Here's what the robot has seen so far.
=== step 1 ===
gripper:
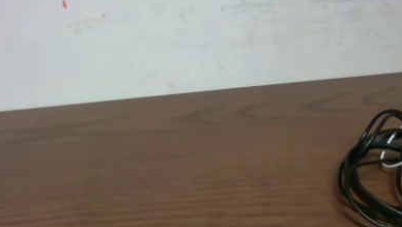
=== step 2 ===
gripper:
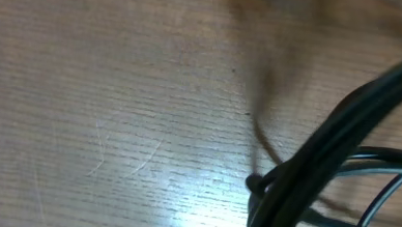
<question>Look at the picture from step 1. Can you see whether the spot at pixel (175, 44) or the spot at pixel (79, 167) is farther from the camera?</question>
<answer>The spot at pixel (175, 44)</answer>
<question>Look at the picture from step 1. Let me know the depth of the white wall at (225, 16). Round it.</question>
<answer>About 0.57m</answer>
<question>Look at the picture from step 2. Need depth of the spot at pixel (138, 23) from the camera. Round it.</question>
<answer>About 0.18m</answer>
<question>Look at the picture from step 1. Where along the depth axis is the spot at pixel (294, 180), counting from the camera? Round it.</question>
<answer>About 0.37m</answer>
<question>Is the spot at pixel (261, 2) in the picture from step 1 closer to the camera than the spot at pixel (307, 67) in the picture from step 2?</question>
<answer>Nope</answer>
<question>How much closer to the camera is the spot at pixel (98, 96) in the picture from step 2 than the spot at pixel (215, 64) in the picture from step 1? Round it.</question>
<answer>0.41m</answer>
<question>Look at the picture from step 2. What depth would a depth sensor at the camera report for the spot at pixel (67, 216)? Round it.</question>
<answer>About 0.21m</answer>
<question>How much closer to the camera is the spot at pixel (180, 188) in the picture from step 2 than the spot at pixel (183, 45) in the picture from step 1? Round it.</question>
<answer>0.39m</answer>
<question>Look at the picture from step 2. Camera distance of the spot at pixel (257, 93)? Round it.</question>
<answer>About 0.18m</answer>
